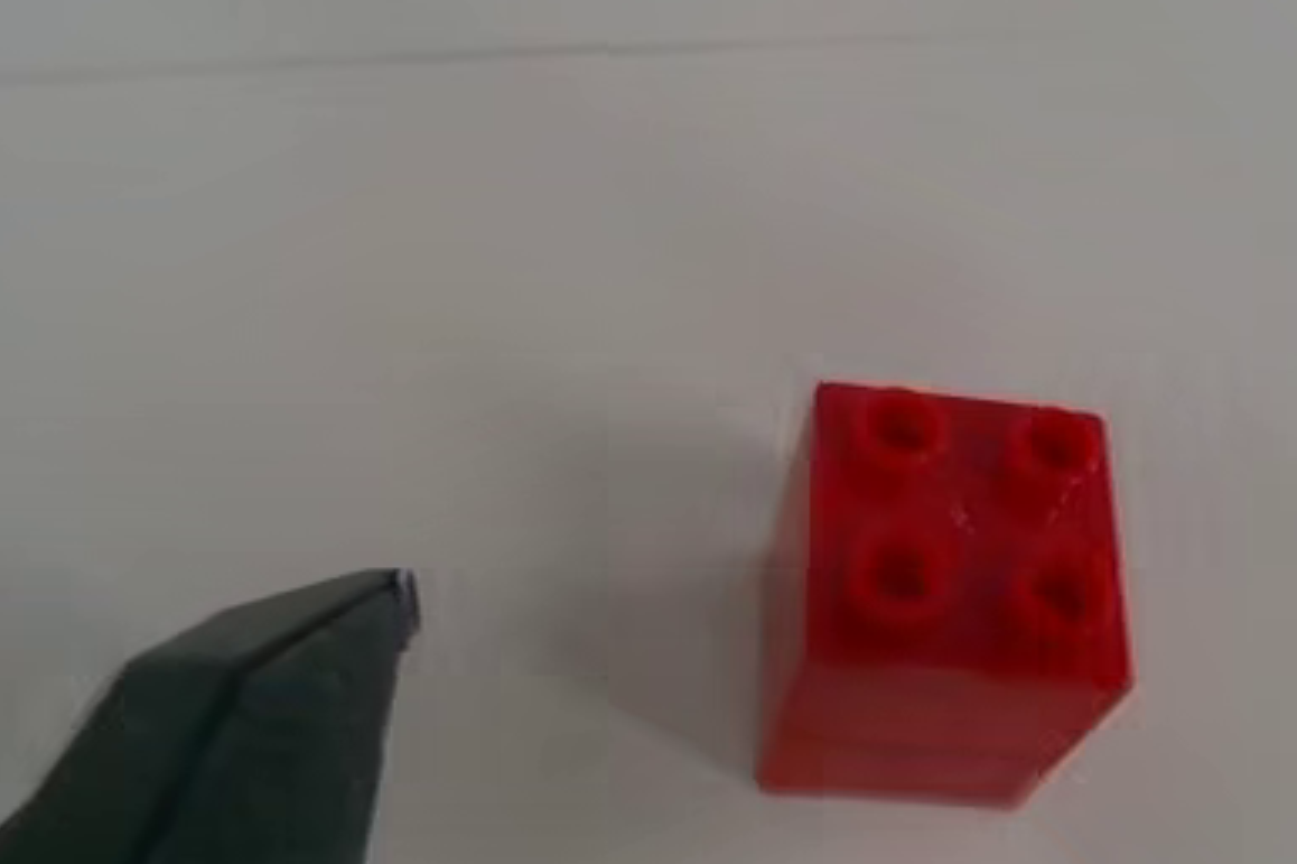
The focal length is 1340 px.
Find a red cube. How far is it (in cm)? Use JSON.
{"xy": [945, 630], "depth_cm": 12.7}
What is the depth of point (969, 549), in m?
0.132
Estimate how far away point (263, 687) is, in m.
0.075
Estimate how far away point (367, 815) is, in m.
0.093
